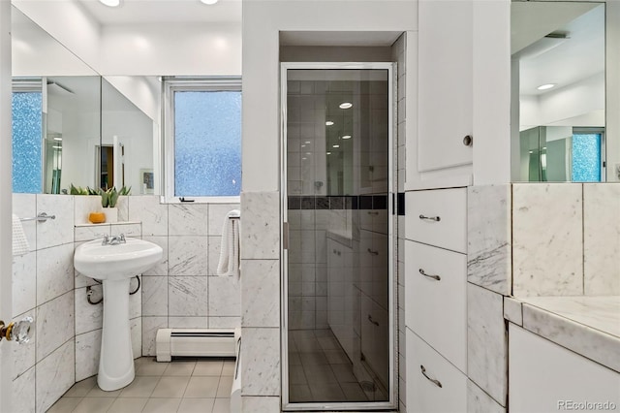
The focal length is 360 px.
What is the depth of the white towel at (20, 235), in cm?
173.1
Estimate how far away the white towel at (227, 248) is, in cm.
198.2
